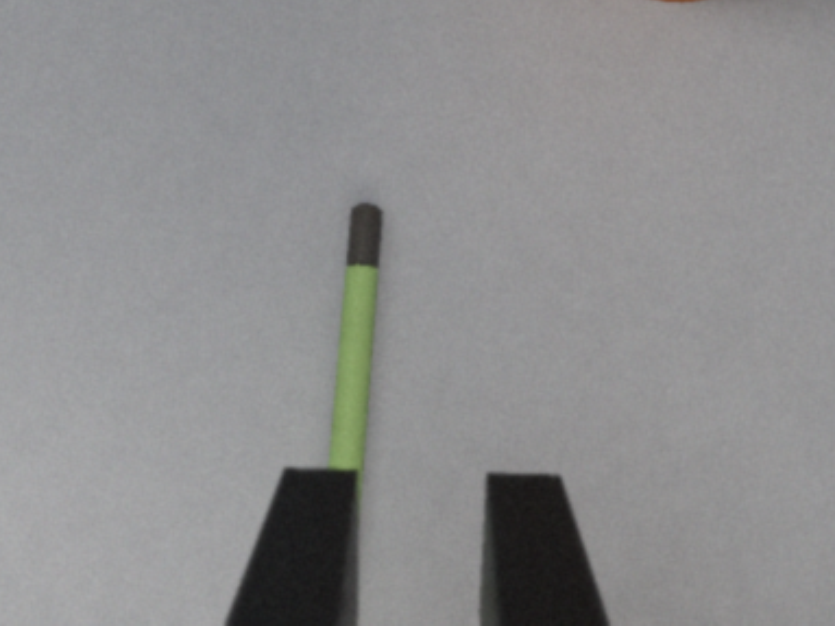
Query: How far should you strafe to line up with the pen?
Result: 1.4 cm left.
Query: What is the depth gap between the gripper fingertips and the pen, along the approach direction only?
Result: Approx. 8.1 cm.
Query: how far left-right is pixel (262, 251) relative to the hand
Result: 3.5 cm left.
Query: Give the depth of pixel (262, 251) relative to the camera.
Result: Approx. 19.7 cm.
